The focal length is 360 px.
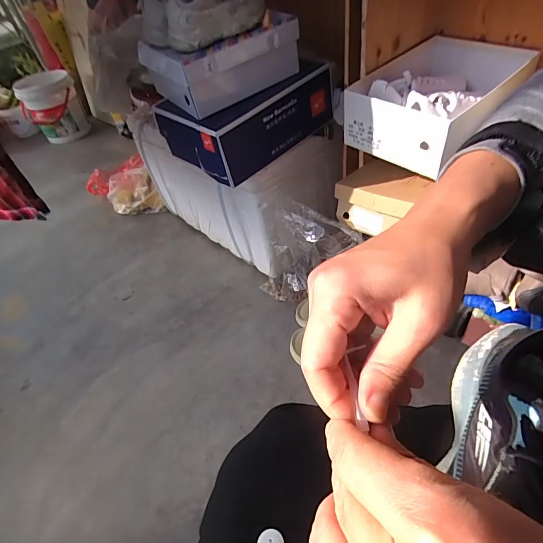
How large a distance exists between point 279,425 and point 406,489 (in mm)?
255

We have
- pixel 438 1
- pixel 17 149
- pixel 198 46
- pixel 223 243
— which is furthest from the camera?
pixel 17 149

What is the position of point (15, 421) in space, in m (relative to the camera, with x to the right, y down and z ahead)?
(-0.576, 0.340, 0.822)

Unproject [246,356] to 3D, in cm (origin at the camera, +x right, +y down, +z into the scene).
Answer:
(-5.9, 20.5, 85.4)

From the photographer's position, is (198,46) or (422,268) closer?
(422,268)

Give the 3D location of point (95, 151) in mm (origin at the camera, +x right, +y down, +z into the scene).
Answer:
(-747, -512, 1592)

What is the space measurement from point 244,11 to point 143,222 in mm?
794

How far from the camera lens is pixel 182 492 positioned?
67.4cm

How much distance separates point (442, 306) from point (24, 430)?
0.959m

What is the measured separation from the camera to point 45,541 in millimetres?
652

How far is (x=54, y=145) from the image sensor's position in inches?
68.62

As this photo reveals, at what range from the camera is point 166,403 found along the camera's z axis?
0.798m

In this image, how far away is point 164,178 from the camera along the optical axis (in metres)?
1.103

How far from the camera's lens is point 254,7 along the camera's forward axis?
0.630m

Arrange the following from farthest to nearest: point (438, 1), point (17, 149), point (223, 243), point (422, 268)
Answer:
point (17, 149) → point (223, 243) → point (438, 1) → point (422, 268)

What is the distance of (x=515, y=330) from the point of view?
31.1 centimetres

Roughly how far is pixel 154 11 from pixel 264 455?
68.0 centimetres

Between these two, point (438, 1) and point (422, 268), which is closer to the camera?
point (422, 268)

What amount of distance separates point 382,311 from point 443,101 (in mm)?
579

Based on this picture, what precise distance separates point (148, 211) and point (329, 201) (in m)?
0.695

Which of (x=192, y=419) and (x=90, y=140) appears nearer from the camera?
(x=192, y=419)

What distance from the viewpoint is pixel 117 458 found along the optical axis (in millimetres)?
739

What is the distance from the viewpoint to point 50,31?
1.588m
